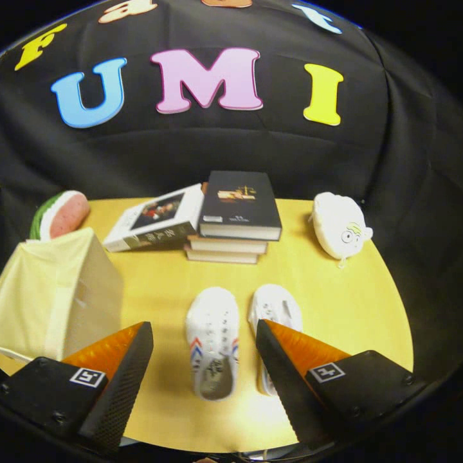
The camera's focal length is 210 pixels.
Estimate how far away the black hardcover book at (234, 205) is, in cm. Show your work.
Real size ≈ 16.9 cm
Edges: (203, 201), (277, 211)
Apparent size = √((277 − 203)² + (211 − 201)²) = 75 px
Distance from the camera = focal length × real size ÷ apparent size = 210 × 16.9 ÷ 75 = 47.3 cm
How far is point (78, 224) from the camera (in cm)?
63.0
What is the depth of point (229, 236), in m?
0.43
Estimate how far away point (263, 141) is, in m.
0.69
